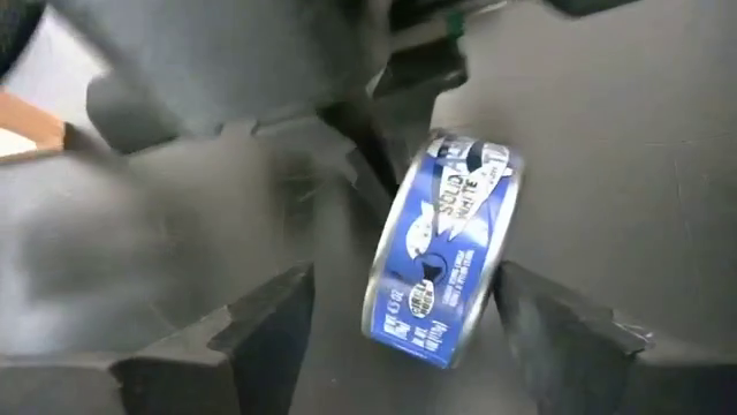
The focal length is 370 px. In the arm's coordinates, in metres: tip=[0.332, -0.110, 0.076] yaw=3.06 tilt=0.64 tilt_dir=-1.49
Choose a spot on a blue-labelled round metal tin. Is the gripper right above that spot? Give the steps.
Blue-labelled round metal tin: pixel (443, 247)
Spot straight below the gripper: (406, 276)
Error right in the image ≈ 0.010 m
Error up in the image ≈ 0.007 m
Image right, in the arm's axes = (cos(yaw), sin(yaw)) = (cos(3.06), sin(3.06)) = (-0.997, 0.082)
Image up, in the arm's axes = (-sin(yaw), cos(yaw)) = (-0.082, -0.997)
Move = error right × image right + error up × image up = 0.010 × (-0.997, 0.082) + 0.007 × (-0.082, -0.997) = (-0.011, -0.006) m
Target = tip + move = (0.332, -0.110) + (-0.011, -0.006) = (0.321, -0.116) m
Distance to move = √((-0.011)² + (-0.006)²) = 0.013 m
Lined up (within 0.02 m)? 0.013 < 0.02, so yes
